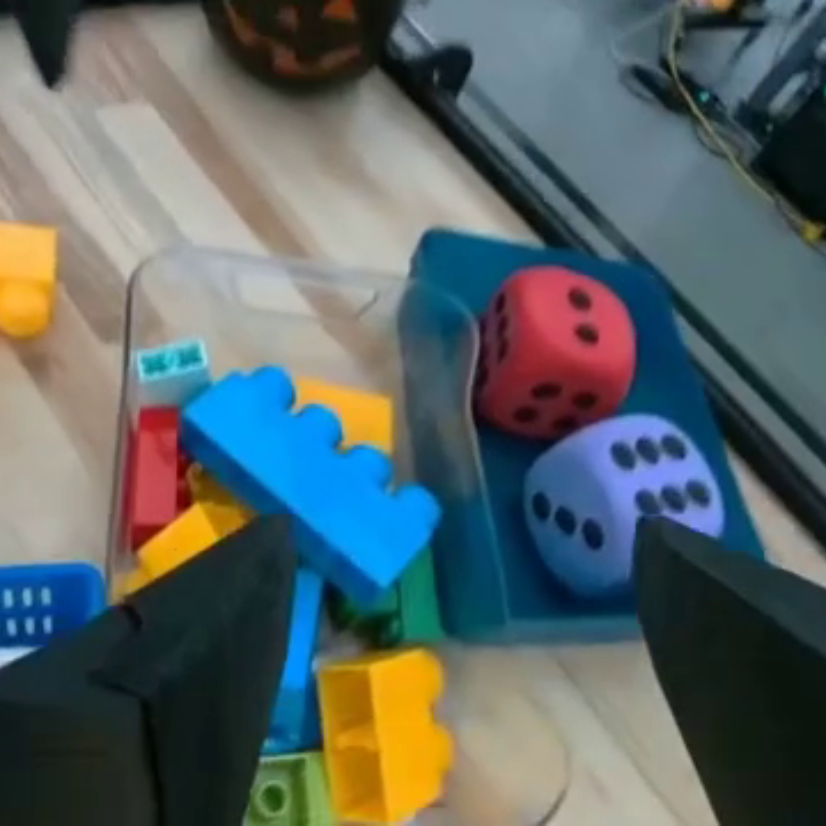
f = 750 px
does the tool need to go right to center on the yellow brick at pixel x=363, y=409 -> No
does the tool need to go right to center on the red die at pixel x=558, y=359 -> Yes
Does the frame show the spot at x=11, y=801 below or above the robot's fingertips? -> Below
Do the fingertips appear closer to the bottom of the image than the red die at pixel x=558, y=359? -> Yes
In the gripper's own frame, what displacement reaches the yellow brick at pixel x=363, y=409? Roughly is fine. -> Left by 3 cm, down by 9 cm and forward by 30 cm
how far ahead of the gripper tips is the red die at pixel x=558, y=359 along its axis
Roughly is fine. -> 32 cm
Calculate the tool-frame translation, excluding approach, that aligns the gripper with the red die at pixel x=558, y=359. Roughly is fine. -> Right by 8 cm and down by 6 cm
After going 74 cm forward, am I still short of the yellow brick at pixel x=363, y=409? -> No
